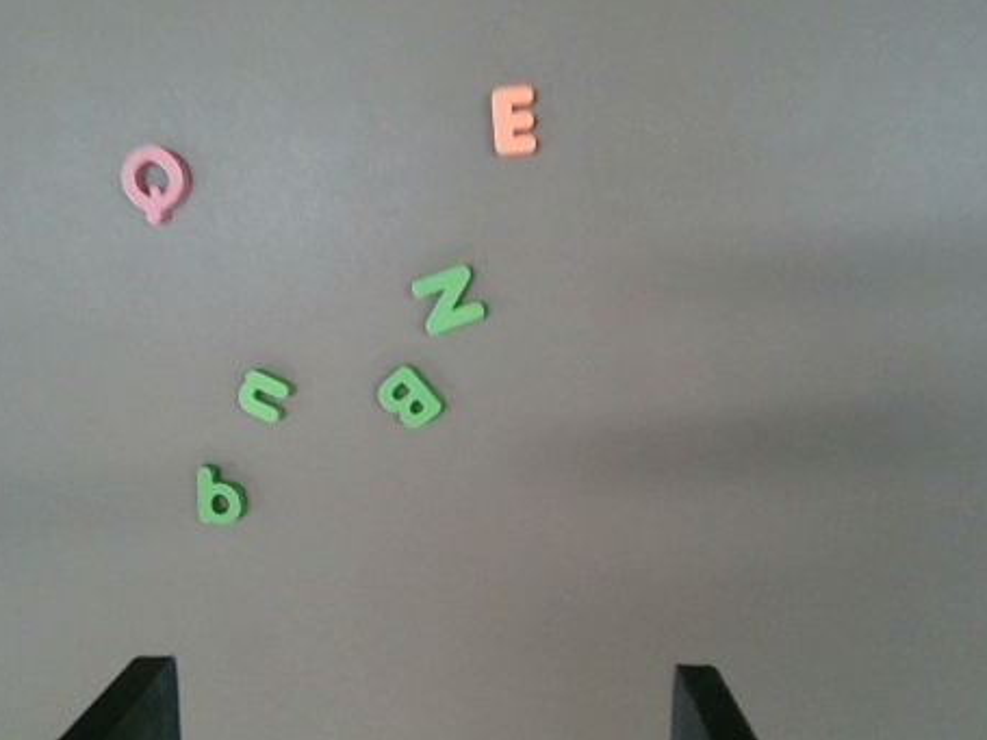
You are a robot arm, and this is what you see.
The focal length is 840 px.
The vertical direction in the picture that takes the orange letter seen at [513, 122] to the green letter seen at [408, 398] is down.
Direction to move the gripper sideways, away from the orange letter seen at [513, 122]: left.
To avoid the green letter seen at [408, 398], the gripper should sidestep right.
